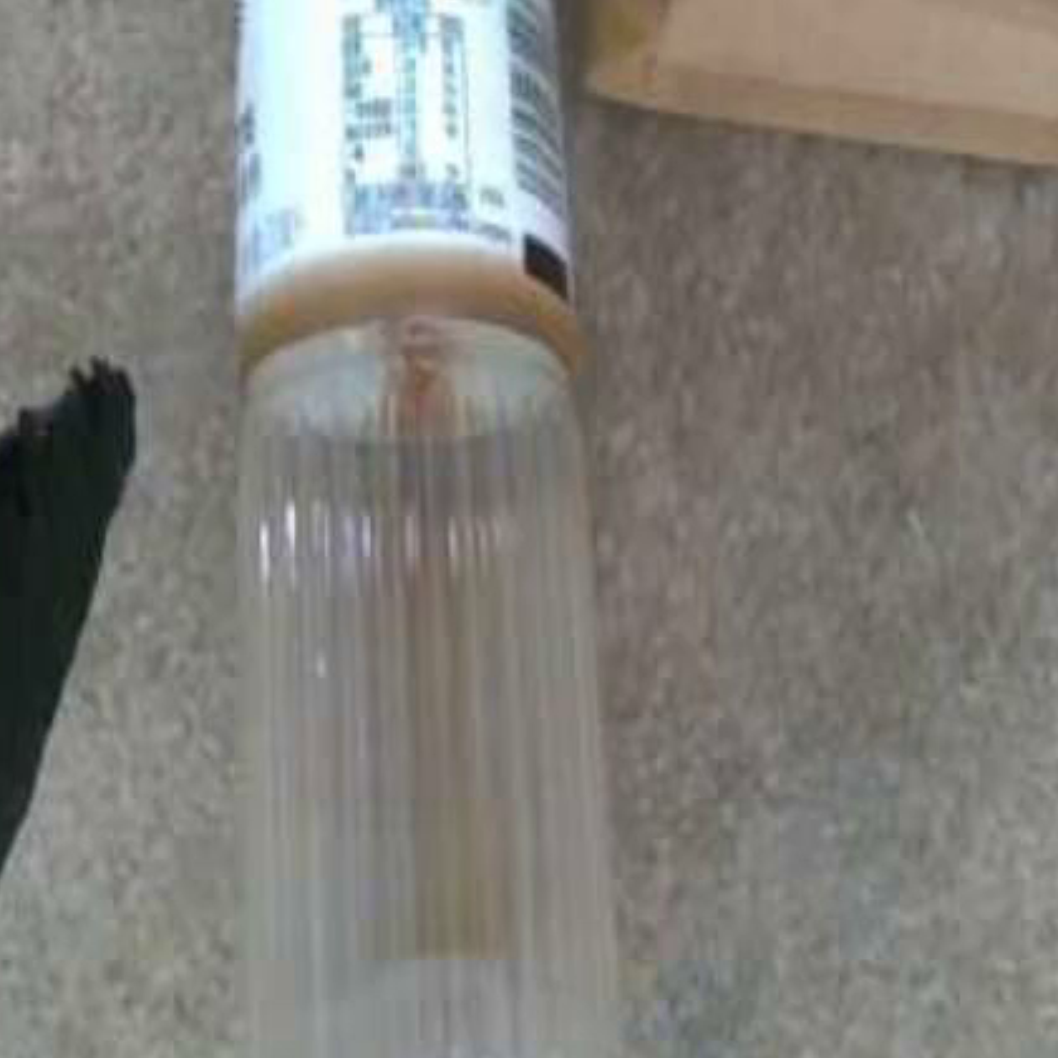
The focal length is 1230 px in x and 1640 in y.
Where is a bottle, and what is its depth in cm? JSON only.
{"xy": [449, 487], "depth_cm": 17.1}
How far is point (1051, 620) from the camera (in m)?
0.21
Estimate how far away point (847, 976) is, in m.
0.20
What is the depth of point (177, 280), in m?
0.22
